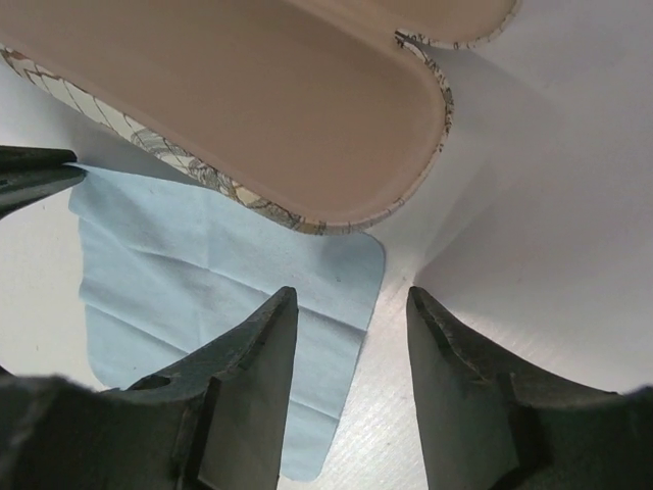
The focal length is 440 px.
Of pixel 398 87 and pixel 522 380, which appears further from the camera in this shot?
pixel 398 87

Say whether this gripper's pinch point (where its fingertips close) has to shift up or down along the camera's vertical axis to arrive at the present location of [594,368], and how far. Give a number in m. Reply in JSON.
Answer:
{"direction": "down", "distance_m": 0.022}

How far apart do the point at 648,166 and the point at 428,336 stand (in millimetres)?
73

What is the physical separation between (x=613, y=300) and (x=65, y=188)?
0.651ft

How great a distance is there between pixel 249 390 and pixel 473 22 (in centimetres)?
10.0

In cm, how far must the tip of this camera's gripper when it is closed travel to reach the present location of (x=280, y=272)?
3.3

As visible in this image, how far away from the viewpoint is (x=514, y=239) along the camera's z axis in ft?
0.422

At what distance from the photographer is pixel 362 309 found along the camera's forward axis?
16.0cm

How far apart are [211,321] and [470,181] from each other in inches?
4.82

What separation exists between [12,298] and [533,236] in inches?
10.18

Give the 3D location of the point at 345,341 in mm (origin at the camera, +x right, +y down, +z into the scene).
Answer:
(8, 37, 169)

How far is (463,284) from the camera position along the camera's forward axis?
14.1 cm

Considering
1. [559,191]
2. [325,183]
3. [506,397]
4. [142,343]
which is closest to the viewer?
[506,397]

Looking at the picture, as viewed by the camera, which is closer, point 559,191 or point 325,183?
point 325,183

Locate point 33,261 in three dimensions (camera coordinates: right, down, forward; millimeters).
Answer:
(-144, 8, 224)

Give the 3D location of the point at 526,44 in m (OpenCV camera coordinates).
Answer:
(0.051, -0.051, 0.108)

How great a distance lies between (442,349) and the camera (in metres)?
0.091

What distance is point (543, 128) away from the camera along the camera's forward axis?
11.4 centimetres

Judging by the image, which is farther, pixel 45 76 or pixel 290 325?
pixel 290 325

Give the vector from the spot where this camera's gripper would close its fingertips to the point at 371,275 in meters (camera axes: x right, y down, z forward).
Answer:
(0.007, -0.007, 0.003)

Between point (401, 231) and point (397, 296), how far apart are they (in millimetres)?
25

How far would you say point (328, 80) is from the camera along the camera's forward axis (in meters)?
0.111

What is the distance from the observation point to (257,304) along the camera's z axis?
17.8 cm

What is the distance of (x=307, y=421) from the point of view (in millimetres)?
195

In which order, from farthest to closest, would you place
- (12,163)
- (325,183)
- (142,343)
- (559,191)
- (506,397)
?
(142,343) > (12,163) > (559,191) > (325,183) > (506,397)

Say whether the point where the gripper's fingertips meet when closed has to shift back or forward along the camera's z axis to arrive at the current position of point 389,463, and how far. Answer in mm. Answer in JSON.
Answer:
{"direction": "forward", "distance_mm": 37}

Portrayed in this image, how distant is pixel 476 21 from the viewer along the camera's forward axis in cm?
10.7
